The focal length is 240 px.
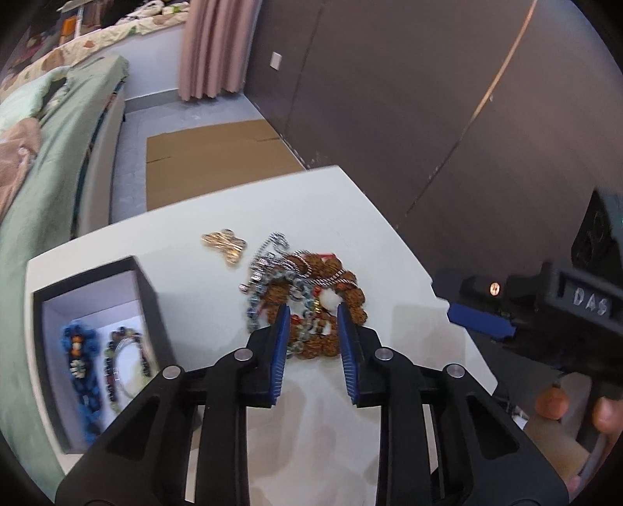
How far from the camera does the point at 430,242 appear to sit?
62.5 centimetres

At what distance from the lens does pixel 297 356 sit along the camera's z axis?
0.178 m

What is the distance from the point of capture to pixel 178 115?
1102 mm

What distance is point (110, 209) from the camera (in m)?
0.666

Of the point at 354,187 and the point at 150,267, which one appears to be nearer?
the point at 150,267

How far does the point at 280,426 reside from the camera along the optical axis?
142 millimetres

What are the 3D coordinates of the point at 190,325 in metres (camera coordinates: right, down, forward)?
(-0.097, 0.061, 0.168)

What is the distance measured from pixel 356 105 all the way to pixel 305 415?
82.5cm

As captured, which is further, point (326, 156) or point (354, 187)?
point (326, 156)

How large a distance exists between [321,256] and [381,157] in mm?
578

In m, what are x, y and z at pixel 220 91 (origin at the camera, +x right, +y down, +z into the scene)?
(-0.652, -1.138, 1.357)

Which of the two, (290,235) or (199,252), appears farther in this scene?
(290,235)

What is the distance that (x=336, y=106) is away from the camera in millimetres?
759

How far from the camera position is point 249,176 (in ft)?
3.061

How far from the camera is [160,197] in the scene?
0.762 m

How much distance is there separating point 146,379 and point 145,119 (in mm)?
1532

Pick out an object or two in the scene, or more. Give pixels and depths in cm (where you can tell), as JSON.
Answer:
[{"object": "black box", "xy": [148, 288], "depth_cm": 14.4}, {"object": "white table", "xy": [187, 218], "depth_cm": 22.2}, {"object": "dark wall", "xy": [428, 97], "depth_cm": 47.4}, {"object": "gold ornament", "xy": [226, 245], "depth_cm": 21.4}, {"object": "brown bead bracelet", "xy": [350, 290]}, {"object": "silver chain", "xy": [272, 257]}]

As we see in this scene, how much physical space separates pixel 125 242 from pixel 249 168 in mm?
848
